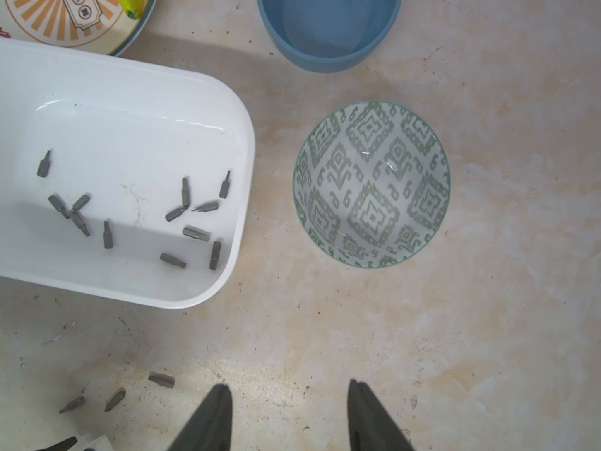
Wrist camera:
- shift to point the jaws at the patterned bowl at <372, 185>: 6.8 cm right; 0.4 cm up
- fingers to the patterned bowl at <372, 185> forward along the tool axis: 18.3 cm
